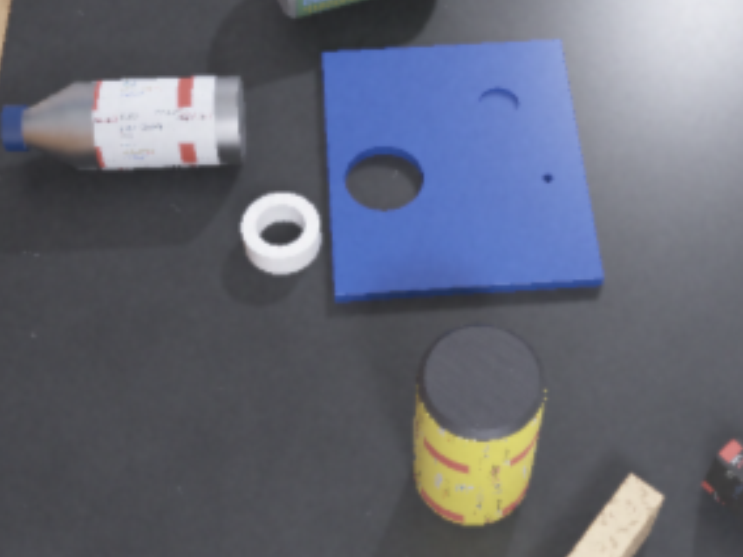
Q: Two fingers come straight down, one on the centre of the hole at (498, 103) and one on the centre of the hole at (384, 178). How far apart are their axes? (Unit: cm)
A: 10
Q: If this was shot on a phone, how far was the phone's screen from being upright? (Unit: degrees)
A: 59
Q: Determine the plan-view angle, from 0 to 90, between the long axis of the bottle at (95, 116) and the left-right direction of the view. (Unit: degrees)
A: 2
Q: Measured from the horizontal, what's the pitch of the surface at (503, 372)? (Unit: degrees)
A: 0
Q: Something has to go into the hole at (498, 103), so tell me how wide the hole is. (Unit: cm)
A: 3
